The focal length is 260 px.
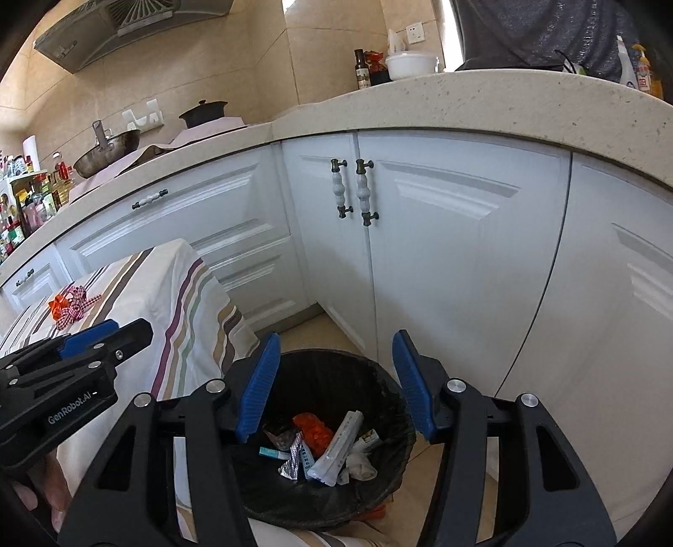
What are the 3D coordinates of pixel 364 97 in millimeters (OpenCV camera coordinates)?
(37, -242, 301)

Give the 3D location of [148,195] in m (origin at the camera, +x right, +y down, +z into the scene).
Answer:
(-0.532, -0.216, 0.564)

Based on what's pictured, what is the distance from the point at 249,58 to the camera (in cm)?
91.4

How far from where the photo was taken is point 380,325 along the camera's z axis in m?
0.610

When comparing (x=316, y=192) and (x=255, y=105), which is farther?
(x=255, y=105)

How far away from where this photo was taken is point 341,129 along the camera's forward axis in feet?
1.293

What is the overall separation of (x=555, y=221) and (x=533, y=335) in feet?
0.465

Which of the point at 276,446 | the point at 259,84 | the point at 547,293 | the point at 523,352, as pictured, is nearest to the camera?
the point at 547,293

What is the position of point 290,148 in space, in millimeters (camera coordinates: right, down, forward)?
(-130, -344, 658)

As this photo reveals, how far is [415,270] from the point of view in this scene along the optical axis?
41.3cm

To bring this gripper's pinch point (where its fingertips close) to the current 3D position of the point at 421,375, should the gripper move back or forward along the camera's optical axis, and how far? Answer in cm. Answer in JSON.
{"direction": "back", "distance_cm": 4.6}

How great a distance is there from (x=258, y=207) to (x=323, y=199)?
0.872 ft

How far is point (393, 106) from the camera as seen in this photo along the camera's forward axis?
0.269 m

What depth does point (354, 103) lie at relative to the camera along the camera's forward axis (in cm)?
32.6

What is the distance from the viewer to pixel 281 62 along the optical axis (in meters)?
0.701

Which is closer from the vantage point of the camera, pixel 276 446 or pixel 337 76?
pixel 276 446

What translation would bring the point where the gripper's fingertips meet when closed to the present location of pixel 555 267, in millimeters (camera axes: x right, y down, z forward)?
(220, -41, 65)

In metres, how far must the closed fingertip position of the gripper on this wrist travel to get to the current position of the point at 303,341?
0.890

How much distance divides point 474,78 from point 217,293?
1.868 feet

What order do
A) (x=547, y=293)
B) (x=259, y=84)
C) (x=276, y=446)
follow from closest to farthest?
(x=547, y=293)
(x=276, y=446)
(x=259, y=84)

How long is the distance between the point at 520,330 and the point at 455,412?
0.274m

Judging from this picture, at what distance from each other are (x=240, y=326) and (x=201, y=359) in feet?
0.842

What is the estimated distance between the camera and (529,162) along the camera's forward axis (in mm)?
180

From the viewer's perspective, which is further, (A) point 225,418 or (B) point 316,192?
(B) point 316,192

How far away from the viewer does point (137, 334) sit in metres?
0.122

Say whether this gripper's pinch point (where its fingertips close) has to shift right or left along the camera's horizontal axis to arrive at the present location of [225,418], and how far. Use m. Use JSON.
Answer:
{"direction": "left", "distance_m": 0.034}

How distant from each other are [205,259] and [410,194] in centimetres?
65.5
